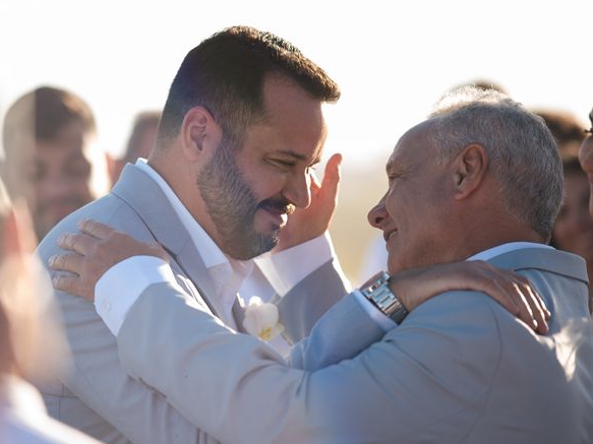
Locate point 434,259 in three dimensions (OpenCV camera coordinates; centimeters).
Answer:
(44, 12, 344)

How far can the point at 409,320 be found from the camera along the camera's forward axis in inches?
121

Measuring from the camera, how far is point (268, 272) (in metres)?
5.19

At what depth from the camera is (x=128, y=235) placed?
3449 mm

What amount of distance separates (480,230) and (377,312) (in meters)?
0.45

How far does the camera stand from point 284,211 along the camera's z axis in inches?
171

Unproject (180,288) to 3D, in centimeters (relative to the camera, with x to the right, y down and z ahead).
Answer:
(-35, 20, 328)

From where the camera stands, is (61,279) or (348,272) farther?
(348,272)

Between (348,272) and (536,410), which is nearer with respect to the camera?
(536,410)

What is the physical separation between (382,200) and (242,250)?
2.40ft

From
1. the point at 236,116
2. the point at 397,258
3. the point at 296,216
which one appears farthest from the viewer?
the point at 296,216

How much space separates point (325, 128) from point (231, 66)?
453mm

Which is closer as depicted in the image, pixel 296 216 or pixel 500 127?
pixel 500 127

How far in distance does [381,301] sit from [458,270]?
26cm

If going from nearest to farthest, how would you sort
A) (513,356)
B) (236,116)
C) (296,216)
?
(513,356) < (236,116) < (296,216)

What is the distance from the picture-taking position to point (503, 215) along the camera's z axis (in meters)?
3.35

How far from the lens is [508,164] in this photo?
335 centimetres

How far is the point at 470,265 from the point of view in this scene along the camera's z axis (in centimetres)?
306

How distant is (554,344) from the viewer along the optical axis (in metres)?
3.08

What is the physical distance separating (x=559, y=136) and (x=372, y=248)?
148 cm

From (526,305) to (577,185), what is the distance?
368 centimetres

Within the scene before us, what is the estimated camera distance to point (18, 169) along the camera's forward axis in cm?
684

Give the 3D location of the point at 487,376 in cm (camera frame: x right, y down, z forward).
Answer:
(52, 42, 295)
